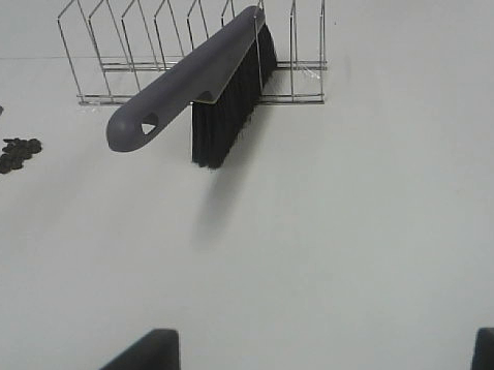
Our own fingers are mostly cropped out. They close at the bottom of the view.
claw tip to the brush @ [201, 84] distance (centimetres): 40
